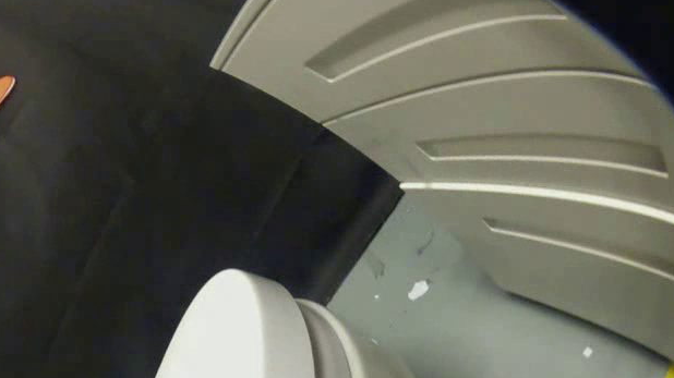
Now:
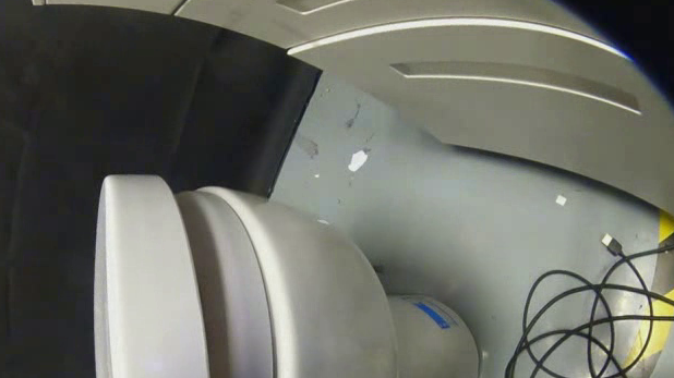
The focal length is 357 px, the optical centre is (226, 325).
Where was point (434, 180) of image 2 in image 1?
[481, 320]
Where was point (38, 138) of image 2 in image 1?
[140, 190]
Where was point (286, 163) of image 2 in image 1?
[350, 277]
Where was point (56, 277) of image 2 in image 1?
[108, 322]
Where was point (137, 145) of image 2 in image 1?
[224, 225]
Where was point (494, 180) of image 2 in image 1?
[532, 327]
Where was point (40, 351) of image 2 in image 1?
out of view
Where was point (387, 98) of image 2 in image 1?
[462, 239]
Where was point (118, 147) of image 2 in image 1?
[206, 222]
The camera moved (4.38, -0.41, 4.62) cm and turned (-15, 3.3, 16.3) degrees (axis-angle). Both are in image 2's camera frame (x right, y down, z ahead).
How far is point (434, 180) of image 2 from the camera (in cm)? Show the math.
Same point in image 1: (481, 320)
Lens distortion: too large to triangulate
Depth ≈ 34.7 cm
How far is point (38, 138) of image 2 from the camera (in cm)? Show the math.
Same point in image 1: (140, 190)
Lens distortion: too large to triangulate
Depth ≈ 60.3 cm
